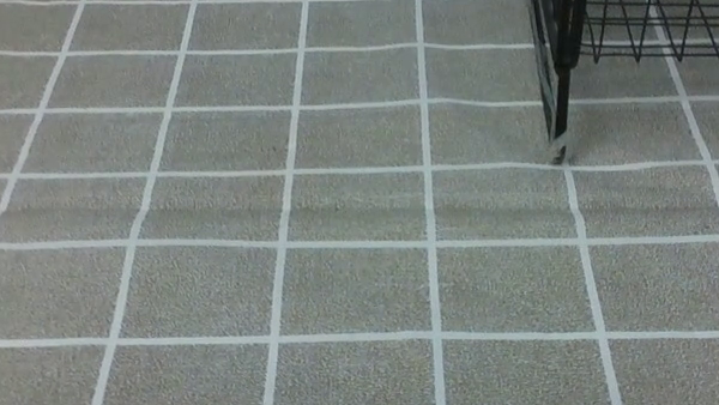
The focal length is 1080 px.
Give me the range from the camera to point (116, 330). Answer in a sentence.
The distance between the camera and point (116, 330) comes out to 12 inches.
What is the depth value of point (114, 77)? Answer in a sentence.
The distance between the lens and point (114, 77) is 17 inches.
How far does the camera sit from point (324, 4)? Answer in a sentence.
The range from the camera to point (324, 4) is 18 inches.
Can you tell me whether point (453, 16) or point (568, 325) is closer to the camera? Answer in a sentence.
Between point (453, 16) and point (568, 325), the one closer to the camera is point (568, 325).
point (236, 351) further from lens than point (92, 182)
No.
